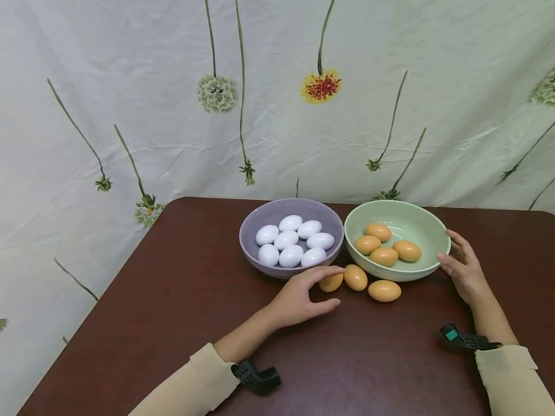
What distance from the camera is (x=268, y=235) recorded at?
60.3 centimetres

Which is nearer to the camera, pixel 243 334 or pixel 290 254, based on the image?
pixel 243 334

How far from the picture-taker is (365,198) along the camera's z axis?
718 mm

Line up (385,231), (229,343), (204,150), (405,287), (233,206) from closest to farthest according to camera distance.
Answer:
(229,343)
(405,287)
(385,231)
(204,150)
(233,206)

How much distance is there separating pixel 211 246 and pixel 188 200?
0.20m

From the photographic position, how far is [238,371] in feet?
1.29

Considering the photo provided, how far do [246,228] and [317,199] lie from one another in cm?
23.4

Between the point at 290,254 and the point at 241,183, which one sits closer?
the point at 290,254

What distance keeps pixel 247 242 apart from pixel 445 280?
406 millimetres

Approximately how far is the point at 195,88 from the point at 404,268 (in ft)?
1.84

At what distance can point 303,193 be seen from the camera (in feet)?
2.36

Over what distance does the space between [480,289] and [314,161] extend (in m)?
0.43

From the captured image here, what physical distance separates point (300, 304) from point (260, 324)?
0.07 metres

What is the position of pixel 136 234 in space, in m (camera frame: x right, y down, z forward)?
(-0.338, 0.073, 0.729)

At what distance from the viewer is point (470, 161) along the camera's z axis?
0.56 m

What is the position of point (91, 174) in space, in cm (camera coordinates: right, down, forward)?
(-36.5, -7.5, 60.9)

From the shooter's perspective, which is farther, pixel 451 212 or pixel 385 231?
pixel 451 212

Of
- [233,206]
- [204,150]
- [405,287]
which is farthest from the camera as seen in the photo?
[233,206]

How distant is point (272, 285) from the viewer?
1.862 ft

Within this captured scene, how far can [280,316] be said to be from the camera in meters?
0.41

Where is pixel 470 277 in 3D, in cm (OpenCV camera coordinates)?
(32.5, 13.1, 43.6)

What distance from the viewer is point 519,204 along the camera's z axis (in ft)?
2.07

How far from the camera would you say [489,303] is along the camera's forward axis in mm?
414
